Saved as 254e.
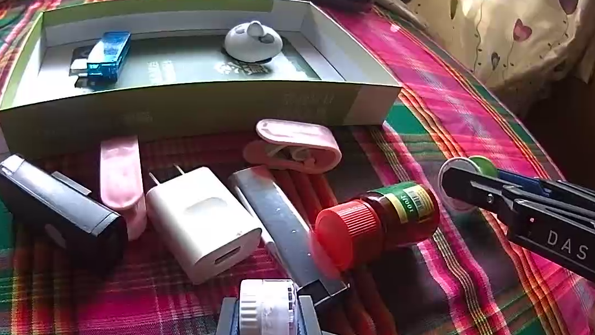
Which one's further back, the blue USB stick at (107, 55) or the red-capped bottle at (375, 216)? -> the blue USB stick
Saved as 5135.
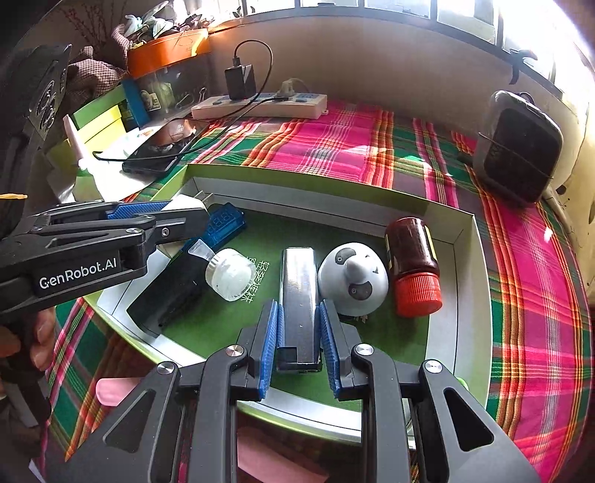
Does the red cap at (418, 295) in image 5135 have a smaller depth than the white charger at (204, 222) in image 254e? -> yes
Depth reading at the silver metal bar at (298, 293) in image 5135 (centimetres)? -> 12.6 centimetres
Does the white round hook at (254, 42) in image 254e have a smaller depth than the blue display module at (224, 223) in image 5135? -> no
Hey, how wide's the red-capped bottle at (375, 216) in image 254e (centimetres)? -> 2.5 centimetres
